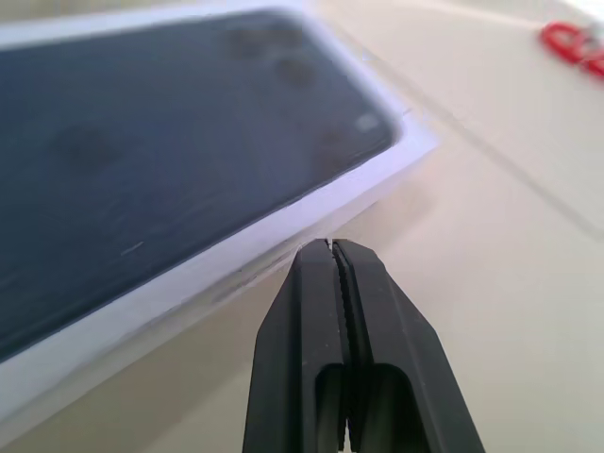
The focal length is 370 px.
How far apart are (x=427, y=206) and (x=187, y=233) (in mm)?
113

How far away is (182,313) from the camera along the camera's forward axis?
0.277ft

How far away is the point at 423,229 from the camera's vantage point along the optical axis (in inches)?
6.15

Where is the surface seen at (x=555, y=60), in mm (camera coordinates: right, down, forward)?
(217, -139, 308)

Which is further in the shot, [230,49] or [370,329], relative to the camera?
[230,49]

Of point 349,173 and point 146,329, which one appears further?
point 349,173

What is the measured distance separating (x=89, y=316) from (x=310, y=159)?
0.07m

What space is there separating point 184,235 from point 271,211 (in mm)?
23

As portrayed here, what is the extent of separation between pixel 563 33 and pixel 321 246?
39.5cm

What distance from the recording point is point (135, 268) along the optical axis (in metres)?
0.08

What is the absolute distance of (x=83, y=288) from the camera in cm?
7.9

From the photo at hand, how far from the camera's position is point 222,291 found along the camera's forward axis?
0.297ft

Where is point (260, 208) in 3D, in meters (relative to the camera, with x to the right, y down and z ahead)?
(-0.010, -0.005, 0.098)

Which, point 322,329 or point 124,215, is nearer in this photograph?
point 322,329

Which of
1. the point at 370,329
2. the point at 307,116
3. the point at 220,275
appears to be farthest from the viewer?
the point at 307,116

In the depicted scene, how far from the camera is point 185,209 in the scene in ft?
0.30

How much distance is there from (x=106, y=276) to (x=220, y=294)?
0.085ft

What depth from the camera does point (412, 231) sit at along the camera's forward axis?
0.505 feet

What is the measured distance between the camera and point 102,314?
0.08 metres

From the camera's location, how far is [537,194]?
196 millimetres

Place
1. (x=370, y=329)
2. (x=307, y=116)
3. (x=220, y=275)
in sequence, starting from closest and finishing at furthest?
(x=370, y=329), (x=220, y=275), (x=307, y=116)

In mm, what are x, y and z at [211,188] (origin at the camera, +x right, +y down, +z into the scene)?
(-22, -10, 97)
